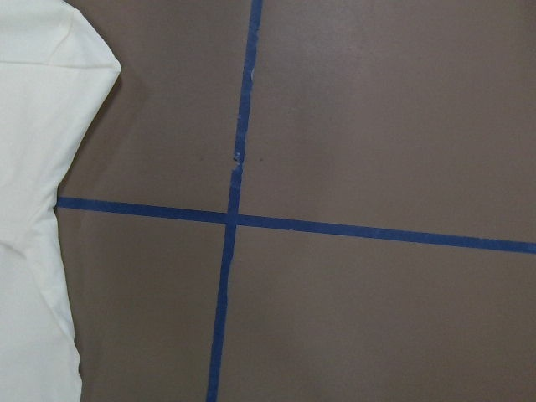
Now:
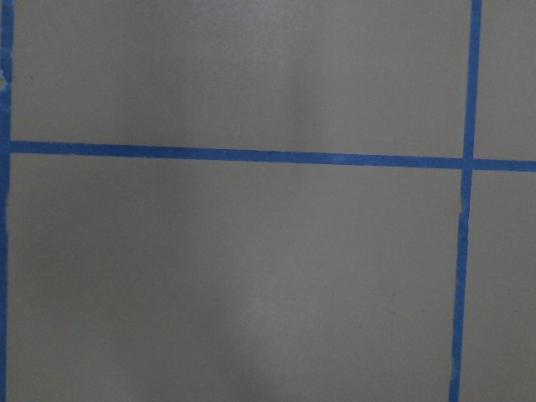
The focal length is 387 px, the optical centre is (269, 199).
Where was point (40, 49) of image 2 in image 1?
[270, 136]
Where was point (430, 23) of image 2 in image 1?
out of view
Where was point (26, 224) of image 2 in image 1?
[244, 290]
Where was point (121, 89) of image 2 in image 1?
[336, 173]
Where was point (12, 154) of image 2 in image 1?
[237, 226]
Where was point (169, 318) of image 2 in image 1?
[363, 387]
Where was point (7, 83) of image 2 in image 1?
[240, 163]
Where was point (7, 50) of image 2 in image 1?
[243, 135]
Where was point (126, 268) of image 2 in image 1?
[328, 336]
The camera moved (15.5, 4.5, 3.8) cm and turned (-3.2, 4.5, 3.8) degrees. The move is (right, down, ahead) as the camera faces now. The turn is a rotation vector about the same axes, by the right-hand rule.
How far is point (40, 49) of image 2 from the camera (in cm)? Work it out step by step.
In image 1: (270, 136)
Lens distortion: small
Corrected for the turn = (270, 136) rotated by (3.2, -4.5, -3.8) degrees = (234, 114)
Parallax in x = 234 - 40 = 194 px
Pixels from centre = 234 - 269 = -35 px
Depth = (focal length * move right - pixels from centre * move ahead) / parallax = (387 * 15.5 - (-35) * 3.8) / 194 = (5998.5 - (-133)) / 194 = 6131.5 / 194 = 31.6 cm
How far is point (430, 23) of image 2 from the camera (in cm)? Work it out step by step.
In image 1: out of view, so can't triangulate
Depth by eye ~ 34.5 cm
